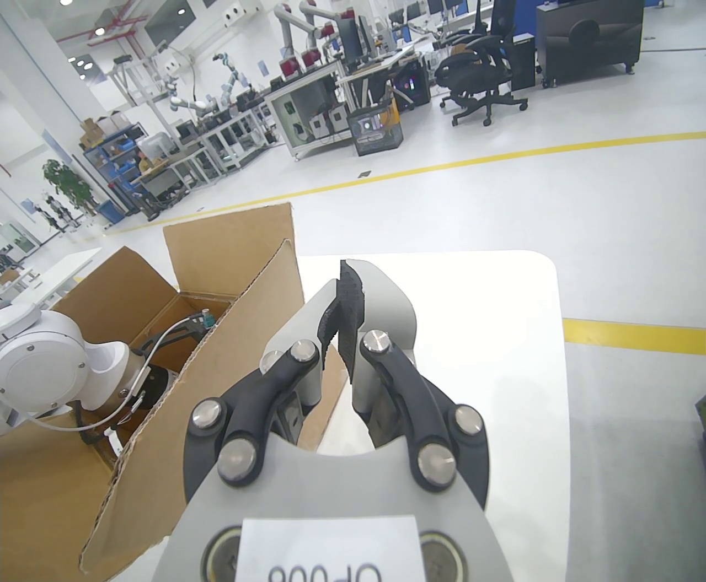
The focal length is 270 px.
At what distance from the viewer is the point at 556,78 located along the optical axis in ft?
7.663

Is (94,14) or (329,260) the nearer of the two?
(329,260)

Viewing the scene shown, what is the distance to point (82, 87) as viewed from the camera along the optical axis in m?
4.331

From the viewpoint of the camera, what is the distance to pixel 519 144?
6.097 ft

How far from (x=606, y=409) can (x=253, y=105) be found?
6.009 meters

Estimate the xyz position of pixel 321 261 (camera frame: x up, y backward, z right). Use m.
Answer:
(0.048, -0.660, -0.056)

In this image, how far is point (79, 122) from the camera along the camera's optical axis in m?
4.410

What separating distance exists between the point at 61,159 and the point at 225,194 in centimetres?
376.9

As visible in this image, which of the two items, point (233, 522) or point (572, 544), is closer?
point (233, 522)

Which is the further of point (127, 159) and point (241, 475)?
point (127, 159)

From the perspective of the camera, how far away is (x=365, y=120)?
8.718ft

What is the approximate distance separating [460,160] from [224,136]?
14.075ft

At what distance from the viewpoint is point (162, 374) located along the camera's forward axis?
347 millimetres

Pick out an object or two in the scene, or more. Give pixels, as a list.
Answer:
- box (232, 309)

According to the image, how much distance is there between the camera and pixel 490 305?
402 mm

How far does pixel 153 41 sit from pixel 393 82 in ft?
17.858

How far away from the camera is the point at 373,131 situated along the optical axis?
8.835ft

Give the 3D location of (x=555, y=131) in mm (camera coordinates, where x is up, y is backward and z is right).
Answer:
(1092, -1803, 1556)
